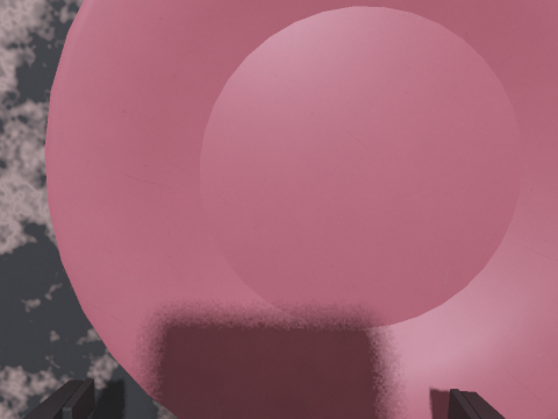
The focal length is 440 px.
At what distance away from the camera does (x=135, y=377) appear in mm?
129

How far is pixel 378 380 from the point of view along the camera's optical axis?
0.472 ft

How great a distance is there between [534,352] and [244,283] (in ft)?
0.299

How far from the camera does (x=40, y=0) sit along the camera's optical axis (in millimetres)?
134

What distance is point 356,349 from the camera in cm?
14.6

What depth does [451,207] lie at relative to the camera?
142mm

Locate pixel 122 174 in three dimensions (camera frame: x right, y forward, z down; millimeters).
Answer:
(-46, 128, -10)

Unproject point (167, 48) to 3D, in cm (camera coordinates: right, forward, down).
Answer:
(-3.1, 12.5, -4.5)

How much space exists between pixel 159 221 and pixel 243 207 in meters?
0.026

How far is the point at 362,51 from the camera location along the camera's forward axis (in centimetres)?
13.4

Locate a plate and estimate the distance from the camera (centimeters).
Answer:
(352, 200), 14.1 centimeters

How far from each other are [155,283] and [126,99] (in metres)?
0.055

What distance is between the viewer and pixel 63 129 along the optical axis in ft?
0.386

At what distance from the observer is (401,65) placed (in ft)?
0.443

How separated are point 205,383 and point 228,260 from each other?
0.125 feet
